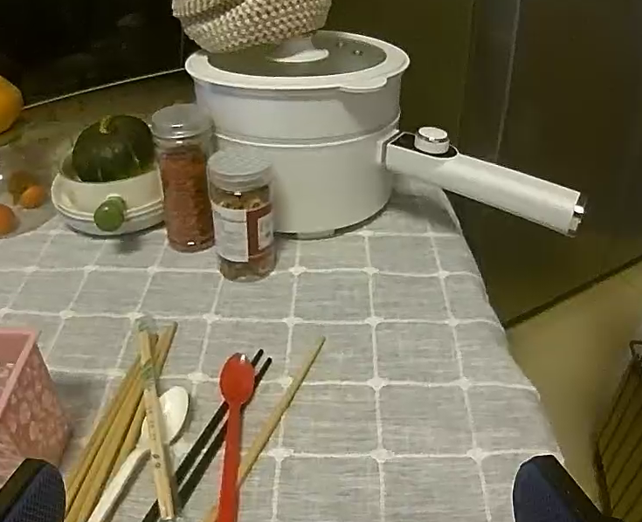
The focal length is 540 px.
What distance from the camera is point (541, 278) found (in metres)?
0.87

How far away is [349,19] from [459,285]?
524mm

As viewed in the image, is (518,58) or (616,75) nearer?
(518,58)

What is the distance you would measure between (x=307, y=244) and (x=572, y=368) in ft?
1.84

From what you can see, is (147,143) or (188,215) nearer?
(188,215)

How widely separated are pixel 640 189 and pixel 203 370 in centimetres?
89.4

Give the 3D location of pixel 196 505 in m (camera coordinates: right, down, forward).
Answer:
(-0.082, 0.161, 0.321)

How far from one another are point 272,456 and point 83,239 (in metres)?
0.35

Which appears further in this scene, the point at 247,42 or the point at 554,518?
the point at 247,42

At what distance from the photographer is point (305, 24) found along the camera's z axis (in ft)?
1.63

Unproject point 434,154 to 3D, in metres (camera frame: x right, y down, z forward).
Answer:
(0.110, -0.104, 0.508)

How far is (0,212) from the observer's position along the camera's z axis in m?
0.57

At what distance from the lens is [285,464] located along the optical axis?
352mm

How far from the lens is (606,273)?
1.05m

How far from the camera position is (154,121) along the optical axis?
478 millimetres

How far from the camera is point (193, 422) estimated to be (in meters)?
0.38

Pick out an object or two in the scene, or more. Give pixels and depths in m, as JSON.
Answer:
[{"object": "white spoon", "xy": [174, 410], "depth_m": 0.374}, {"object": "white electric pot", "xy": [315, 140], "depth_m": 0.494}, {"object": "green squash", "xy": [109, 152], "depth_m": 0.548}, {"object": "single wooden chopstick", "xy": [257, 449], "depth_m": 0.356}]

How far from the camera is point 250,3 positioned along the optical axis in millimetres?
466
